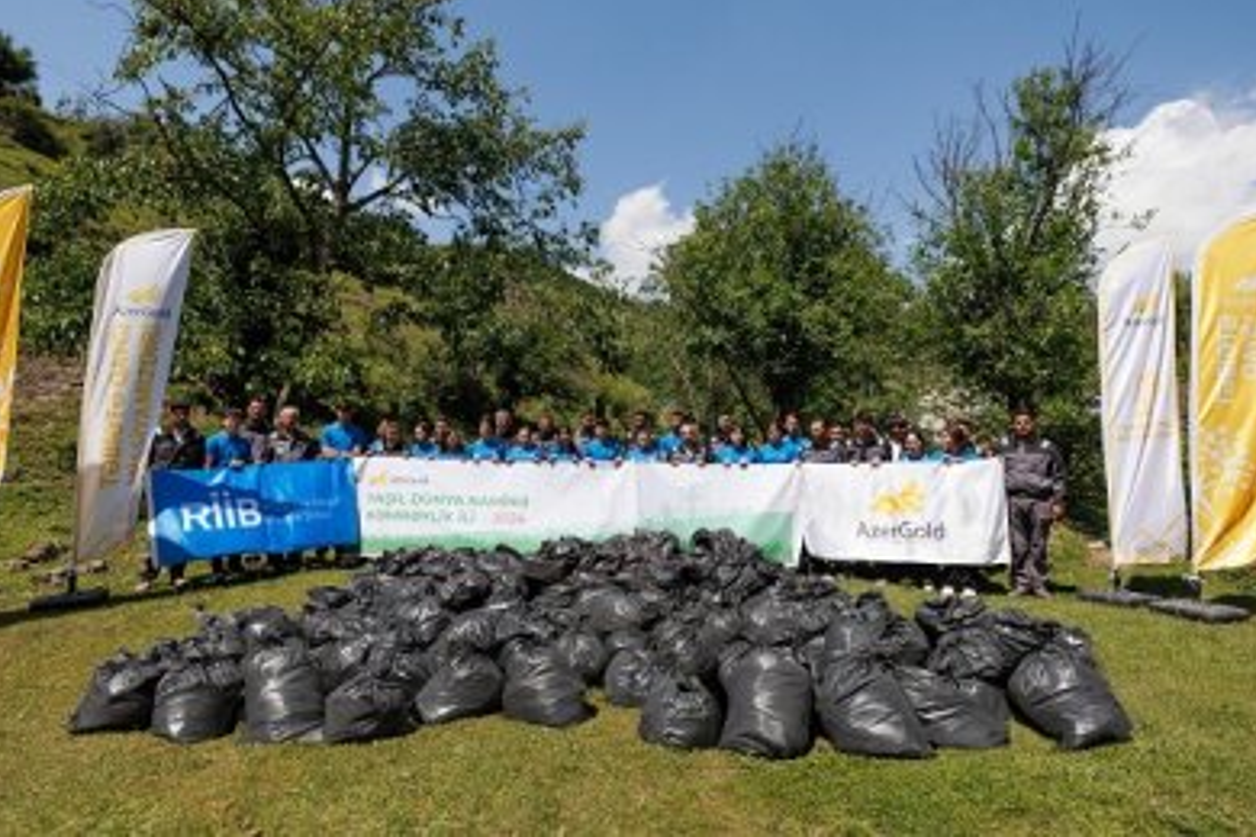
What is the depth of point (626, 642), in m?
6.684
